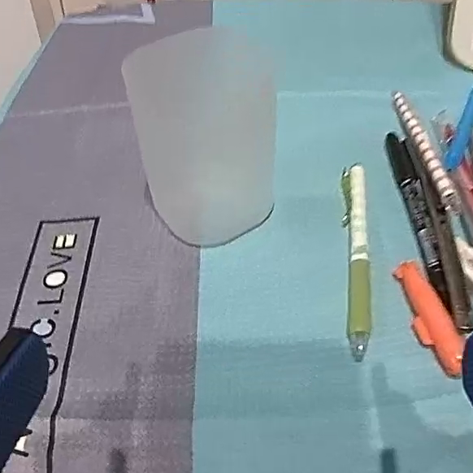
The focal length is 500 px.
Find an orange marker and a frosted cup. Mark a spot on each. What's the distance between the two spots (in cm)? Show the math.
Orange marker: pixel (433, 326), depth ≈ 22.1 cm
Frosted cup: pixel (203, 106), depth ≈ 20.7 cm
Gap in the image plane ≈ 14.5 cm
Depth gap = 22.1 − 20.7 = 1.4 cm
Total distance = √(gap in the image plane² + depth gap²) = √(14.5² + 1.4²) = 14.6 cm
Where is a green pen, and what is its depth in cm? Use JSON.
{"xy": [352, 179], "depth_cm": 29.6}
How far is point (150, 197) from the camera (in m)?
0.298
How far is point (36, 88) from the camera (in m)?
0.389
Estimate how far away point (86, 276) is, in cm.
25.5
